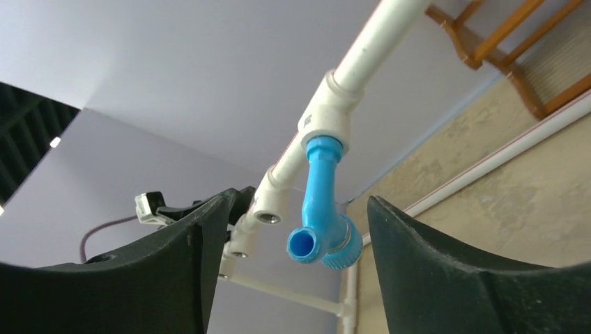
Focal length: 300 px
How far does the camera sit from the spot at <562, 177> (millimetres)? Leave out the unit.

427

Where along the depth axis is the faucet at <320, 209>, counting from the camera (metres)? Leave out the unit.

0.194

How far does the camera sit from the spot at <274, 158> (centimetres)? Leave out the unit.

95.8

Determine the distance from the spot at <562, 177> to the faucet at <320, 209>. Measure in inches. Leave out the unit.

16.9

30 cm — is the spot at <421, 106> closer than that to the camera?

no

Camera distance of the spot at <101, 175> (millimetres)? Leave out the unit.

847

